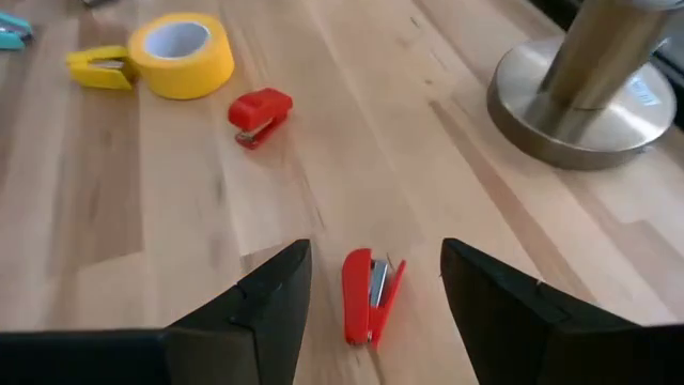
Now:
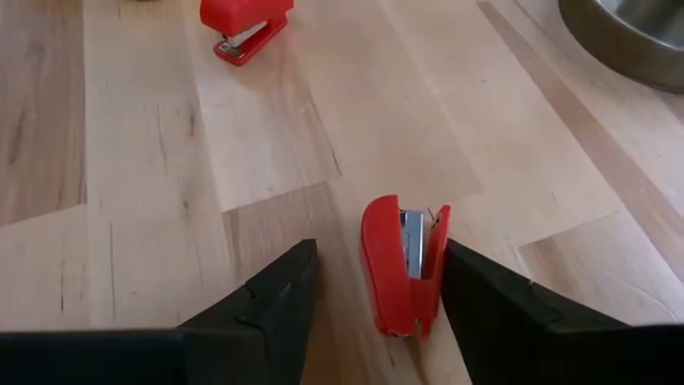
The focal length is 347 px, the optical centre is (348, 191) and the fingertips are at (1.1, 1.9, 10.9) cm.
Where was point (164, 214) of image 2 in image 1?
[198, 259]
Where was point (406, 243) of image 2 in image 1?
[372, 282]
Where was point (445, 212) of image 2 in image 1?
[402, 265]
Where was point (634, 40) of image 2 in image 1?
[535, 137]
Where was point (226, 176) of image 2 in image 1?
[243, 230]
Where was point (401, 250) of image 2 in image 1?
[368, 286]
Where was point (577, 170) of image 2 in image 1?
[495, 229]
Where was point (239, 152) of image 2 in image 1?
[253, 213]
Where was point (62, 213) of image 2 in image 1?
[126, 258]
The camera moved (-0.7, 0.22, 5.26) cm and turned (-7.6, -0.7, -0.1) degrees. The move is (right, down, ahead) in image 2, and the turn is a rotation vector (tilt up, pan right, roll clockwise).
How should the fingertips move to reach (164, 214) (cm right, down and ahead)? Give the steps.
Same point in image 1: (198, 259)
Lens distortion: small
Corrected for the turn = (198, 259) rotated by (7.6, 0.7, 0.1) degrees = (205, 212)
Disparity in x = 205 - 164 = 41 px
Pixels from centre = 205 - 348 = -143 px
Depth = (focal length * move right - pixels from centre * move ahead) / disparity = (347 * (-0.7) - (-143) * 5.26) / 41 = (-242.9 - (-752.18)) / 41 = 509.28 / 41 = 12.4 cm
Right of the camera = (x - centre x) * depth / focal length = (164 - 348) * 12.4 / 347 = -6.6 cm
Down from the camera = (y - centre y) * depth / focal length = (214 - 191) * 12.4 / 347 = 0.8 cm
Offset = (right, down, depth) - fingertips = (-6.6, 0.8, 12.4) - (1.1, 1.9, 10.9) = (-7.7, -1.1, 1.5) cm
Between the fingers? no
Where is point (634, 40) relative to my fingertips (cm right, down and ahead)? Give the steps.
Same point in image 1: (535, 137)
Lens distortion: small
Corrected for the turn = (535, 137) rotated by (7.6, 0.7, 0.1) degrees = (546, 88)
Disparity in x = 546 - 634 = -88 px
Pixels from centre = 546 - 348 = 198 px
Depth = (focal length * move right - pixels from centre * move ahead) / disparity = (347 * (-0.7) - 198 * 5.26) / (-88) = (-242.9 - 1041.48) / (-88) = -1284.38 / (-88) = 14.6 cm
Right of the camera ~ 12.2 cm
Down from the camera ~ -6.4 cm
Offset = (right, down, depth) - fingertips = (12.2, -6.4, 14.6) - (1.1, 1.9, 10.9) = (11.1, -8.3, 3.7) cm
Between the fingers? no
